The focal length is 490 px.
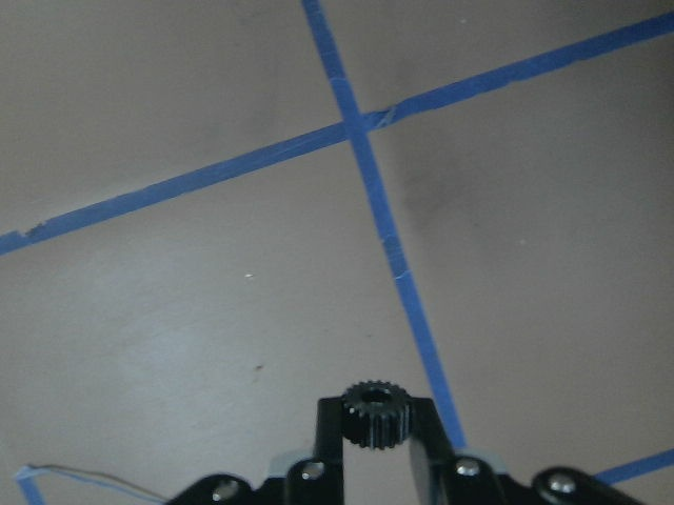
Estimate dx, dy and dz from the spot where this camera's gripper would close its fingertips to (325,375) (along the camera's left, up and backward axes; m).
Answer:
(0.019, -0.012, -0.120)

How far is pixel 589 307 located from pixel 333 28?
0.208 m

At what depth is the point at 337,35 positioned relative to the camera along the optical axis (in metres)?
0.254

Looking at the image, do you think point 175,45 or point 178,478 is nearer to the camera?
point 175,45

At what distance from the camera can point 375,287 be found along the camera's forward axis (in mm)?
273

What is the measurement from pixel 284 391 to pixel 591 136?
0.221m

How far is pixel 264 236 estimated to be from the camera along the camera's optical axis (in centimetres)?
26.8

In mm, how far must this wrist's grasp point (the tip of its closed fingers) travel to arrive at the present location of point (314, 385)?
124

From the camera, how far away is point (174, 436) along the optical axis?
0.283 meters

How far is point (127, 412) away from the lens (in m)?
0.280

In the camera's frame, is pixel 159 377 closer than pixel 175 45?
No

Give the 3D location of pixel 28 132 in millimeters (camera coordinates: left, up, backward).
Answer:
(164, 64, -258)

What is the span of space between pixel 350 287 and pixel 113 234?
0.434ft

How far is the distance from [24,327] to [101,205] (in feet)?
0.272

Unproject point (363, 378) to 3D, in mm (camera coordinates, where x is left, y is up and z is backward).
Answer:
(-14, -72, -280)

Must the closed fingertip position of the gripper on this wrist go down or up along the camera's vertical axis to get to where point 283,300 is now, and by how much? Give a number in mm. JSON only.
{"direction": "up", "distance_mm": 31}

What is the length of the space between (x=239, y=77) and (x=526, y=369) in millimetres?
227

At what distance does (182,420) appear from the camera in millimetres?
282

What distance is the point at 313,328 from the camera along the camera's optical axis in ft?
0.905

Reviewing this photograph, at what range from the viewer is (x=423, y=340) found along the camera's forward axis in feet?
0.912

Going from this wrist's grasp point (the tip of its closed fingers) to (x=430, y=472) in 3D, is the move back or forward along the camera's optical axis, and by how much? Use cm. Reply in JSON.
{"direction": "back", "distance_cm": 4.0}

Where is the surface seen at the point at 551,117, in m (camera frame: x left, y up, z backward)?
(-0.114, 0.073, -0.262)

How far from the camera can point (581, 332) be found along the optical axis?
0.279 meters

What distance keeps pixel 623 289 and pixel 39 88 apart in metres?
0.336

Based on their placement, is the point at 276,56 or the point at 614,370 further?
the point at 614,370
